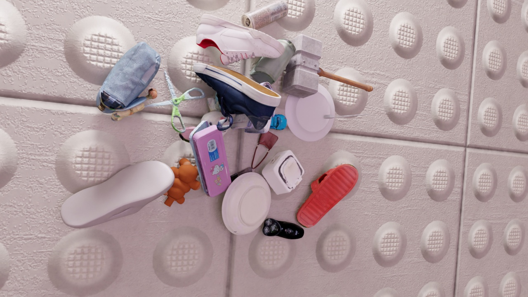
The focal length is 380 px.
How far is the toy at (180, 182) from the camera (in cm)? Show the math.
Edge pixels: (181, 158), (170, 206)
True span across the line of sight ≈ 12.9 cm
Apparent span = sqrt((181 - 170)^2 + (206 - 158)^2) = 49 px
Depth = focal length * true span / apparent span = 380 * 12.9 / 49 = 100.0 cm
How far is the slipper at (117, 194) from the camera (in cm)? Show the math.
Edge pixels: (65, 223), (171, 169)
True span across the line of sight ≈ 29.1 cm
Apparent span = sqrt((171 - 65)^2 + (223 - 169)^2) = 119 px
Depth = focal length * true span / apparent span = 380 * 29.1 / 119 = 92.9 cm
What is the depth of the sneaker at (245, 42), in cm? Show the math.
Edge pixels: (198, 26), (282, 53)
True span across the line of sight ≈ 23.4 cm
Apparent span = sqrt((282 - 198)^2 + (53 - 26)^2) = 88 px
Depth = focal length * true span / apparent span = 380 * 23.4 / 88 = 101.0 cm
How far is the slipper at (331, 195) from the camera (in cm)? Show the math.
Edge pixels: (297, 221), (354, 166)
True span across the line of sight ≈ 25.1 cm
Apparent span = sqrt((354 - 297)^2 + (221 - 166)^2) = 79 px
Depth = focal length * true span / apparent span = 380 * 25.1 / 79 = 120.7 cm
